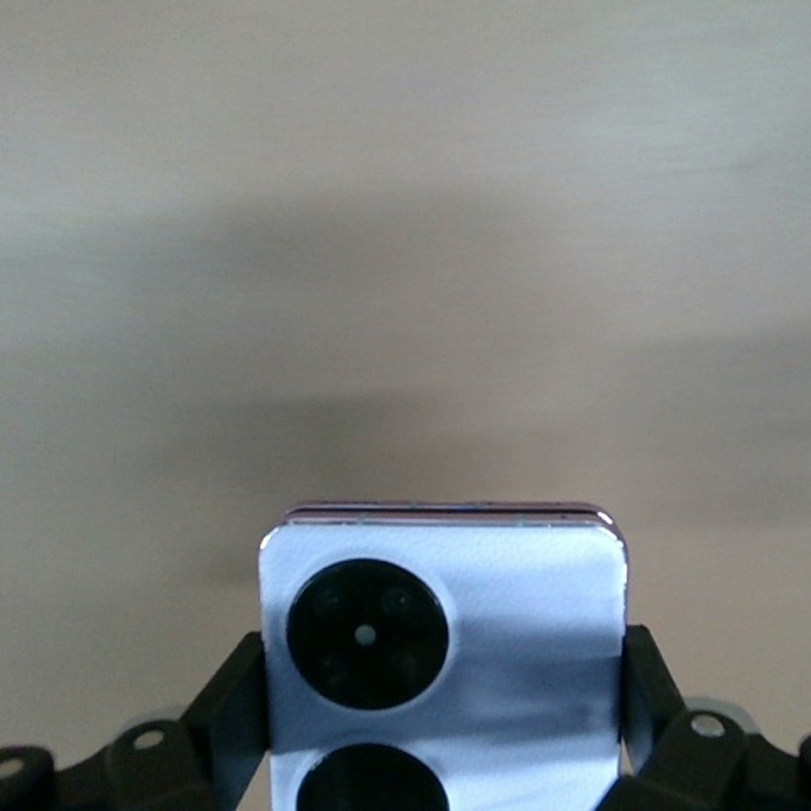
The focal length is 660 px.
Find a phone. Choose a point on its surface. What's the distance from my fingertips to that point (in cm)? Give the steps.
Where the fingertips would meet: at (447, 646), depth ≈ 16.4 cm
Phone: at (443, 637), depth ≈ 13.4 cm
Ahead = object depth - fingertip depth = 13.4 - 16.4 = -3.0 cm
Right of the fingertips ≈ 0.1 cm
Down from the fingertips ≈ -1.3 cm
Distance = √(ahead² + right² + down²) = √((-3.0)² + 0.1² + (-1.3)²) = 3.3 cm
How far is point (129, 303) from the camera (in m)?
0.277
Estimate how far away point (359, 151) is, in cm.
25.7
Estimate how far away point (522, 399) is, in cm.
29.1
